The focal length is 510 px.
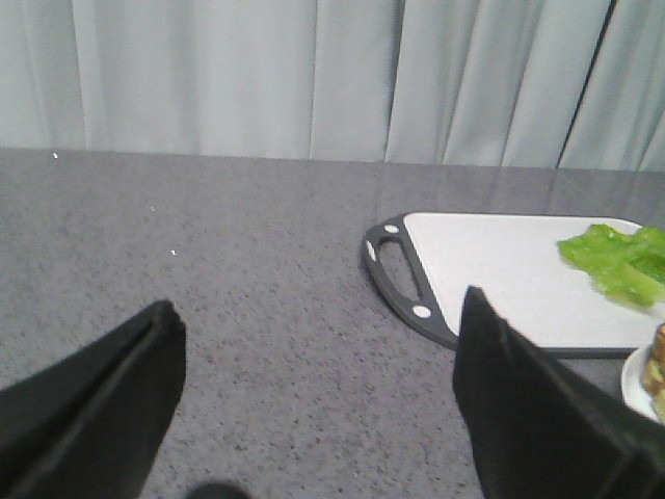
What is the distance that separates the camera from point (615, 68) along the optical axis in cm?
74.4

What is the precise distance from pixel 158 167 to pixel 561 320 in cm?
52.3

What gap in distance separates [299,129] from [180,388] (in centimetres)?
65.7

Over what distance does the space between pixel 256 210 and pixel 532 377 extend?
52.9 cm

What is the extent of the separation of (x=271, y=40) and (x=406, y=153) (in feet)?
0.837

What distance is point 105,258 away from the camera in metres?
0.487

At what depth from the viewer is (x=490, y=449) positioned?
9.5cm

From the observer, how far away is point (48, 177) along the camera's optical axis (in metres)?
0.637

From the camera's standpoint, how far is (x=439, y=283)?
1.572 ft

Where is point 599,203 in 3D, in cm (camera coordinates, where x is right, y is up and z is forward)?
(36.0, 3.2, 69.6)

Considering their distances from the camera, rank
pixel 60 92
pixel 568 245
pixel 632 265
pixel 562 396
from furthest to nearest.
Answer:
pixel 60 92, pixel 568 245, pixel 632 265, pixel 562 396

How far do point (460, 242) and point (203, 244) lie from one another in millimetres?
274

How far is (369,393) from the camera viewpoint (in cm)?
36.2

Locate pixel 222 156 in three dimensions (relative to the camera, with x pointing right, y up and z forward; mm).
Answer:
(-162, 103, 747)

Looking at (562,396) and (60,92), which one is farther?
(60,92)

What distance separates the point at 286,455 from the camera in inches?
12.31

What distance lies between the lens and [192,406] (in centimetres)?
34.0

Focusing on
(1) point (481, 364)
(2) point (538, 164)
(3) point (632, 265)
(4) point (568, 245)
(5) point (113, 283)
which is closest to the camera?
(1) point (481, 364)

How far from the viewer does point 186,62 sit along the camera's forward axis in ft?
2.252

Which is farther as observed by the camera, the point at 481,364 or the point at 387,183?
the point at 387,183

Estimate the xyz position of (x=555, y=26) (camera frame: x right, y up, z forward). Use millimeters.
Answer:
(304, 274, 704)

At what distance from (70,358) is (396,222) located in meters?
0.511

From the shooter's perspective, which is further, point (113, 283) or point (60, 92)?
point (60, 92)
